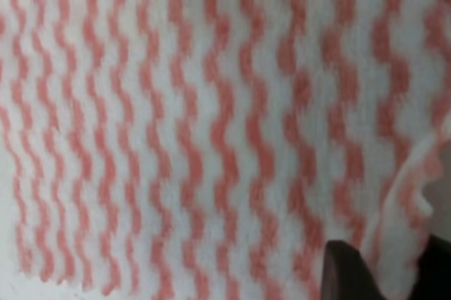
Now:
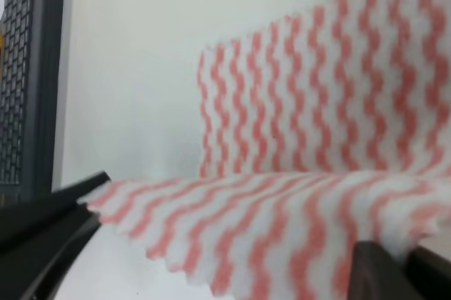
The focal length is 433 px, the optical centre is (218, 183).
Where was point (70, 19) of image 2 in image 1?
out of view
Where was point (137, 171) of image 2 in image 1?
out of view
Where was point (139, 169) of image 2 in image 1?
out of view
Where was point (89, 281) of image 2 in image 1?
out of view
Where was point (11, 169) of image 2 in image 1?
out of view
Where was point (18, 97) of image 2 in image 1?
out of view
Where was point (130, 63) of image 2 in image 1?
out of view
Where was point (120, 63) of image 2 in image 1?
out of view
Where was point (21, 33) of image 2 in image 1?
out of view
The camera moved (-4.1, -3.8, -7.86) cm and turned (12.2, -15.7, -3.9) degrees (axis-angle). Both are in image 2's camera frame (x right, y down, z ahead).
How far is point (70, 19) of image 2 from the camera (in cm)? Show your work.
In image 1: out of view, so can't triangulate
Estimated depth ≈ 42.1 cm
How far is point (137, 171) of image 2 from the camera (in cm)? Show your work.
In image 1: out of view, so can't triangulate
Estimated depth ≈ 33.8 cm
